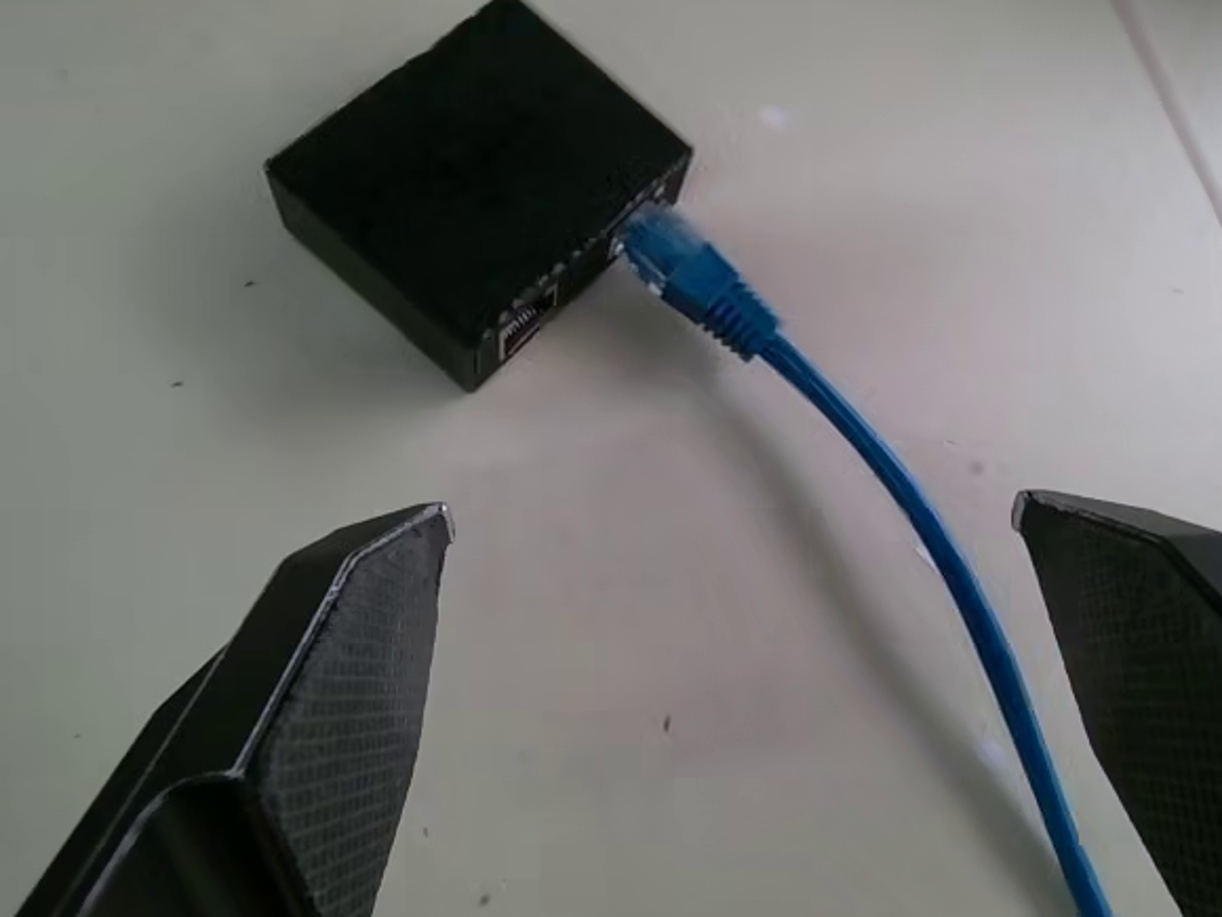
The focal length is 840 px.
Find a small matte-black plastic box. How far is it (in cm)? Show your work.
Position in the image: (475, 182)
Endpoints: (382, 79), (584, 285)
Size in pixels = √((584 - 382)² + (285 - 79)²) = 289 px
Real size ≈ 4.8 cm
Distance = focal length · real size / size in pixels = 840 · 4.8 / 289 = 14.0 cm
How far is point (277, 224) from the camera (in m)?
0.141
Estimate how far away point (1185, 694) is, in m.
0.071
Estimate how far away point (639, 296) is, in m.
0.151
